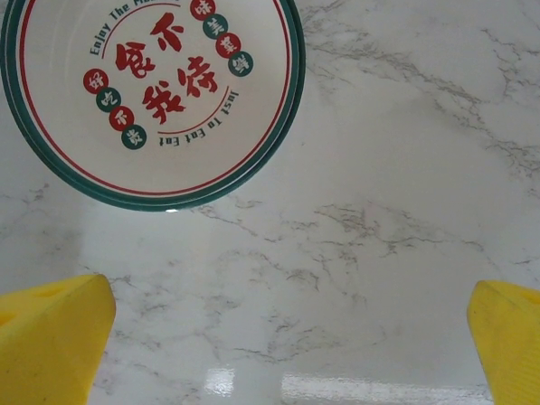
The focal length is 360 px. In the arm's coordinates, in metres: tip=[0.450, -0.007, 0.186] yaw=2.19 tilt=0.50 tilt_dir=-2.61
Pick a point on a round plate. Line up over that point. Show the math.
Round plate: at (154, 80)
Where the gripper would land: (282, 221)
Error right in the picture ≈ -0.085 m
Error up in the picture ≈ 0.096 m
Picture right, in the arm's axes = (cos(yaw), sin(yaw)) = (cos(2.19), sin(2.19)) = (-0.580, 0.814)
Picture up, in the arm's axes = (-sin(yaw), cos(yaw)) = (-0.814, -0.580)
Move = error right × picture right + error up × picture up = -0.085 × (-0.580, 0.814) + 0.096 × (-0.814, -0.580) = (-0.029, -0.125) m
Goal = tip + move = (0.450, -0.007) + (-0.029, -0.125) = (0.421, -0.132) m
Distance to move = √((-0.029)² + (-0.125)²) = 0.128 m
Lined up before the move (within 0.02 m)? 0.128 ≥ 0.02, so no
